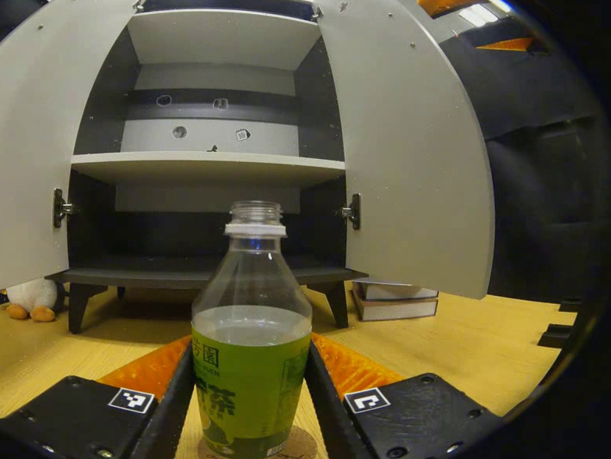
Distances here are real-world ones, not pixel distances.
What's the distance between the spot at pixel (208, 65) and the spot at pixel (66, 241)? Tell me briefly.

63.0cm or so.

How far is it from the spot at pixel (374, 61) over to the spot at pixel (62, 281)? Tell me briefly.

Just about 58.9cm.

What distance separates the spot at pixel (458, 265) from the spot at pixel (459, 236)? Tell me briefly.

Approximately 3.2cm.

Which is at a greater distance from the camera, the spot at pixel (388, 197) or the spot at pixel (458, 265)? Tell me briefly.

The spot at pixel (388, 197) is farther.

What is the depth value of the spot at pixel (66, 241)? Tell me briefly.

It's roughly 22.1cm from the lens.

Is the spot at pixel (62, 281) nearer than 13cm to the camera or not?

nope

